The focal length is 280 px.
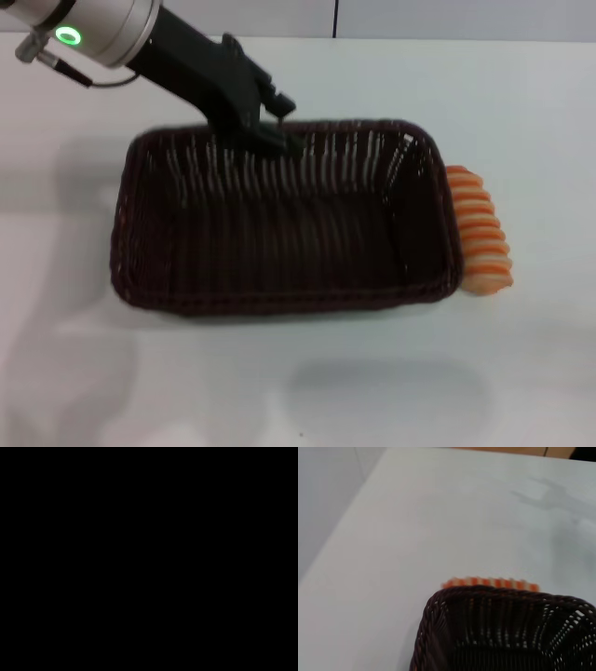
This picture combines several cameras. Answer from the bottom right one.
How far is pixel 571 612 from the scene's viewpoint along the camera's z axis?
385mm

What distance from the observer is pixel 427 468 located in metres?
0.741

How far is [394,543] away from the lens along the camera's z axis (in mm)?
567

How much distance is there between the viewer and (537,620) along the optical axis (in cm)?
40.3

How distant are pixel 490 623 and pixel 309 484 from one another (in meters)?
0.403

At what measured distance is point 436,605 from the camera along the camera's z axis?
378mm

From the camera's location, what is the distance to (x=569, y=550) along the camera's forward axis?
0.544 metres

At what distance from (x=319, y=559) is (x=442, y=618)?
0.950 feet

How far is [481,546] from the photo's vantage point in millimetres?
556

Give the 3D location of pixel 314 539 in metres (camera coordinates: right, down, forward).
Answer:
(-0.245, -0.040, 0.542)

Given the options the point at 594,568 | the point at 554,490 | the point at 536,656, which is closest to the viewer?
the point at 536,656

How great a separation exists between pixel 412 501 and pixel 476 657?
38.8cm

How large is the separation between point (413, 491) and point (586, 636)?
48.0 cm

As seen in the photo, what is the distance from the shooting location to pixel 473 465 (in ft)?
2.430

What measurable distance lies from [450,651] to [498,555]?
212 mm

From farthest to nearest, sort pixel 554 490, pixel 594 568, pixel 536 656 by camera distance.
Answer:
pixel 554 490 → pixel 594 568 → pixel 536 656

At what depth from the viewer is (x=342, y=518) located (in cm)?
61.4

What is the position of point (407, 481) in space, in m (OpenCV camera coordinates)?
(-0.091, -0.194, 0.705)

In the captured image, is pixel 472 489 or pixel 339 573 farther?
pixel 472 489

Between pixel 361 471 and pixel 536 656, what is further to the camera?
pixel 361 471

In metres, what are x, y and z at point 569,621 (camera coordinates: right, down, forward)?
(0.172, 0.084, 0.393)

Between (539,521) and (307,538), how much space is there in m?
0.457
